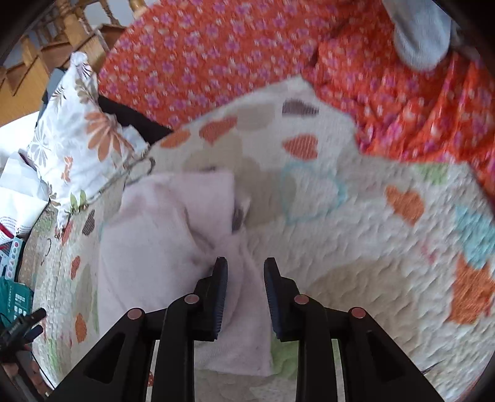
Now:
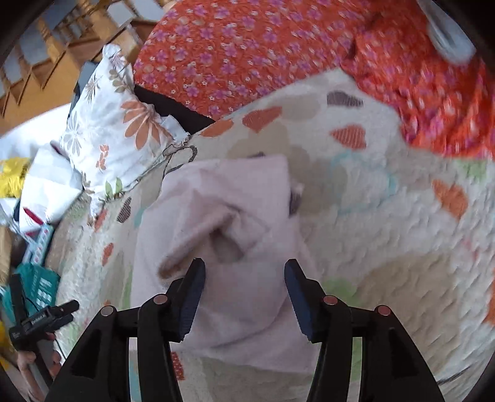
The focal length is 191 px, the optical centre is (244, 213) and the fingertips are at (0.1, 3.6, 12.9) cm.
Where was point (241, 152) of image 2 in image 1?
[196, 163]
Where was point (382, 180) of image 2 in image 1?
[332, 189]
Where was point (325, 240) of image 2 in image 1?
[272, 250]
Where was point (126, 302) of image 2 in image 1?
[95, 314]
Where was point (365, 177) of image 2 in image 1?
[314, 187]
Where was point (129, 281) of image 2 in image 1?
[96, 294]
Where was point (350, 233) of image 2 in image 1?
[297, 242]
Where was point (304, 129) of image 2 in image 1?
[258, 139]
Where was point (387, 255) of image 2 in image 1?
[335, 262]
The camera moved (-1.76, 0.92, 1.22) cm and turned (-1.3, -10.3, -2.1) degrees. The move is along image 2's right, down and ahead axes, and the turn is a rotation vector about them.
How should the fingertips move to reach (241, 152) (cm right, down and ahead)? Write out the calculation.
Match in image 1: (196, 163)
Lens distortion: small
With the camera's turn undone = (196, 163) rotated by (1.3, 10.3, 2.1) degrees = (233, 159)
Parallax in x = 233 - 241 = -8 px, too small to triangulate
Depth by eye: about 31.1 cm
Right of the camera: about -0.5 cm
Down from the camera: about -10.2 cm
Offset = (right, down, depth) - fingertips = (-0.5, -10.2, 31.1) - (0.1, 3.6, 12.9) = (-0.6, -13.8, 18.2) cm
Would closing now pinch that exact spot? no
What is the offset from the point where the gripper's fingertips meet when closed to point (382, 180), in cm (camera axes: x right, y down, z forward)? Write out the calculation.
Match in image 1: (332, 189)
Lens distortion: too large to triangulate
Depth by eye: about 17.9 cm
Right of the camera: about 16.3 cm
Down from the camera: about -3.8 cm
Offset = (right, down, depth) - fingertips = (16.3, -3.8, 17.9) - (0.1, 3.6, 12.9) = (16.2, -7.4, 5.0) cm
Would closing now pinch that exact spot? no
